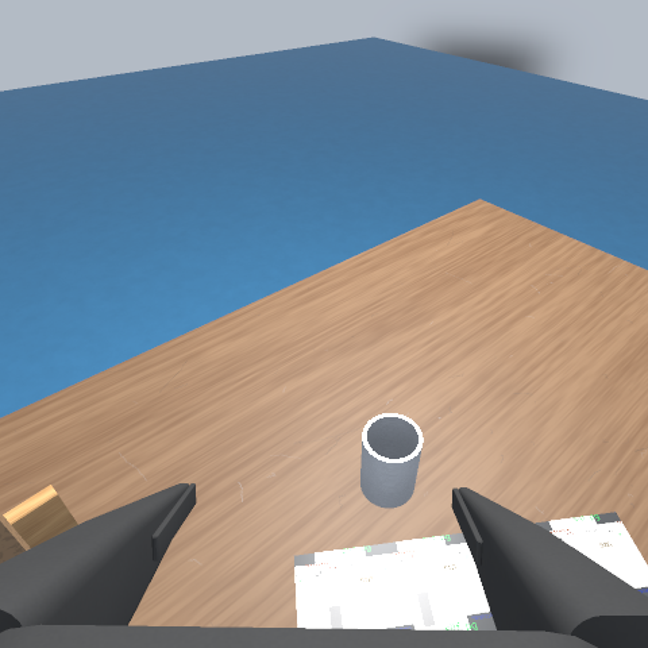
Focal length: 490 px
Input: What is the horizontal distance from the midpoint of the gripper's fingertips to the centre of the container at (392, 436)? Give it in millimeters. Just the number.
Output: 106
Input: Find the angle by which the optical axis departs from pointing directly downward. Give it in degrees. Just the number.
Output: 50
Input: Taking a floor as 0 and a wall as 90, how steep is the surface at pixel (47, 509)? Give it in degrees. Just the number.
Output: 89
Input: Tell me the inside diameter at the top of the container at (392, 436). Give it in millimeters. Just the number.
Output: 32
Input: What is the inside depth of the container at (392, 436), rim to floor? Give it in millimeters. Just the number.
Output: 49
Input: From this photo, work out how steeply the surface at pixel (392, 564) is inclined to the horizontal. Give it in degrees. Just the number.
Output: 0
